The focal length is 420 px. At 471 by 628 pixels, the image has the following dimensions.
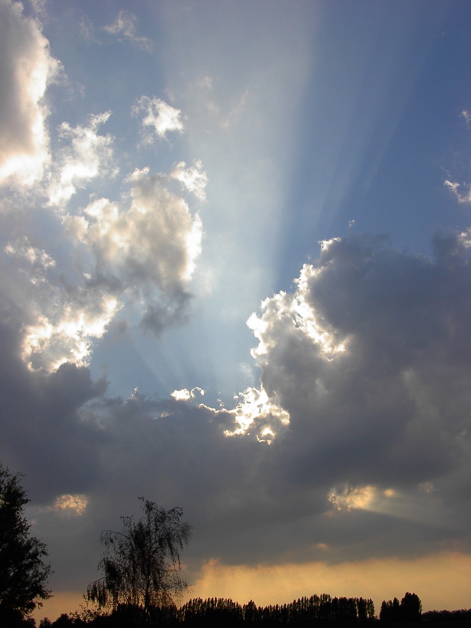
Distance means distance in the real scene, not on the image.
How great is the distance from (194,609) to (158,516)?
11.6 metres

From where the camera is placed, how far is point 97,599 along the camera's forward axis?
43844 millimetres

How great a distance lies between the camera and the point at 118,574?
44375 millimetres

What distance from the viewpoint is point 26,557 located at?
4362 cm

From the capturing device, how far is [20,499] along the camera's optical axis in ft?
150

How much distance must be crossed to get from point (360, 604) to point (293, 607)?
8.19 metres

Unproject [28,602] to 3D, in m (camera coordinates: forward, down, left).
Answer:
(42.88, 29.29, 21.06)

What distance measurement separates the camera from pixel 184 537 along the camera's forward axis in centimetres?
4606

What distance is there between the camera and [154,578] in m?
43.7

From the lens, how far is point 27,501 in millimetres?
46125

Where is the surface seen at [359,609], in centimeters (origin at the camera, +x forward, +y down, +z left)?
(5072, 3553, -1489)

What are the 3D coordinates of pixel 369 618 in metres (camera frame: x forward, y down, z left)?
(49.81, 35.94, -15.78)

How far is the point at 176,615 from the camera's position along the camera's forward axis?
4428cm

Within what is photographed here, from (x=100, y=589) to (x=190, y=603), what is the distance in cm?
1052

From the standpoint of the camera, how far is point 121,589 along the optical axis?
43719 mm

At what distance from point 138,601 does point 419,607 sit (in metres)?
34.1

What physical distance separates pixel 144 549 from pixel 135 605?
5.04 m
